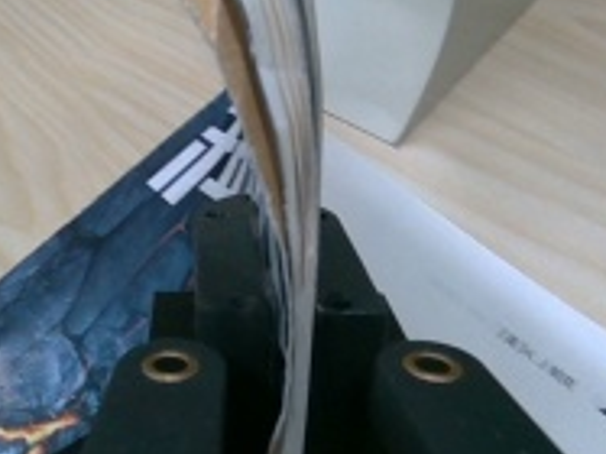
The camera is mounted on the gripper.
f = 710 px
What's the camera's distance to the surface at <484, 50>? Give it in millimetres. Roughly 256 mm from the viewpoint.
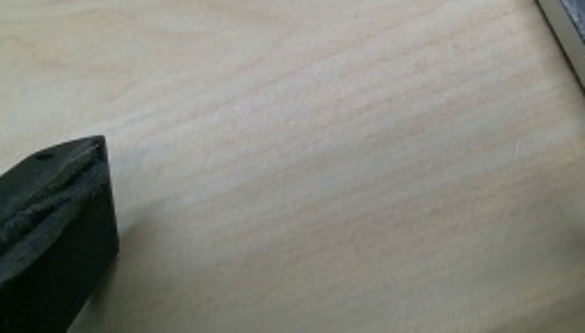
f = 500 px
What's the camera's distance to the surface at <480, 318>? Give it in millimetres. Roughly 90 mm from the viewpoint.
